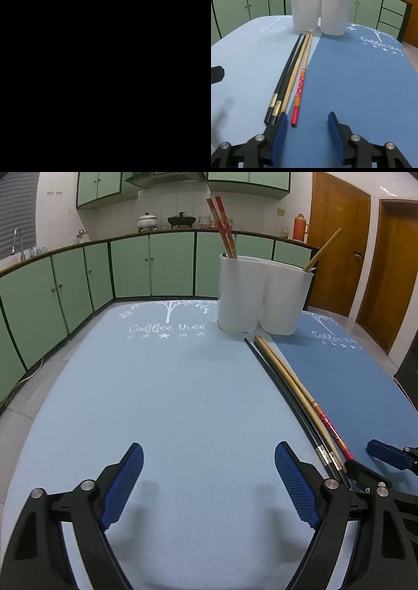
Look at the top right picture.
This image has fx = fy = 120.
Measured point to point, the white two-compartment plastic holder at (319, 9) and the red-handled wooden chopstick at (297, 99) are 23.5 centimeters apart.
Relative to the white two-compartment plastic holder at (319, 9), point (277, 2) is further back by 142.1 centimeters.
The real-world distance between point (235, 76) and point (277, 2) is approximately 211.9 centimeters.
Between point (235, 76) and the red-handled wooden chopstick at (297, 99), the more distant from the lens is point (235, 76).
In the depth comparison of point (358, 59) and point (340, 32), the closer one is point (358, 59).
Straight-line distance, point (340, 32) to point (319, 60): 13.4 centimeters.
